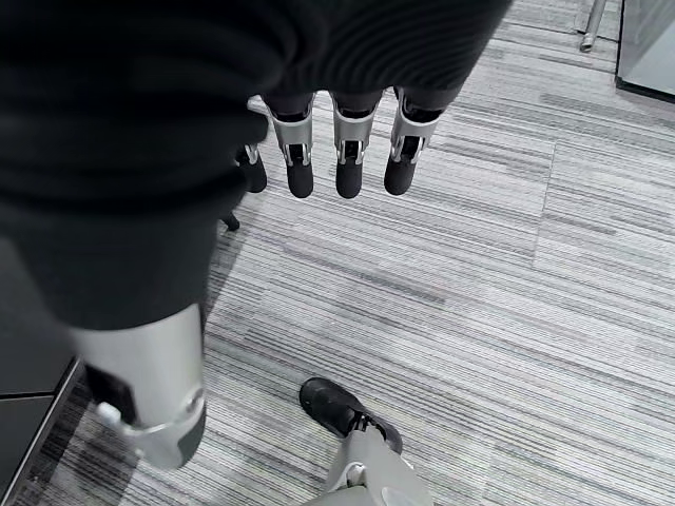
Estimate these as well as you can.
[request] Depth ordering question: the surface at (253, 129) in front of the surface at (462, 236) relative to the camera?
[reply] Yes.
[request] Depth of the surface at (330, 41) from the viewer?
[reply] 6.6 centimeters.
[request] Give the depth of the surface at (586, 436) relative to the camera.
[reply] 51.3 centimeters.
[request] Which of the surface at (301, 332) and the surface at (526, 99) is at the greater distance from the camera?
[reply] The surface at (526, 99).
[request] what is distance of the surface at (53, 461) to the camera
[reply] 57.3 centimeters.
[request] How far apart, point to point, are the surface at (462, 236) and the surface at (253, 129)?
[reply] 64.0 centimeters.
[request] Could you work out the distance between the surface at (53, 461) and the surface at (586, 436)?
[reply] 88.2 centimeters.
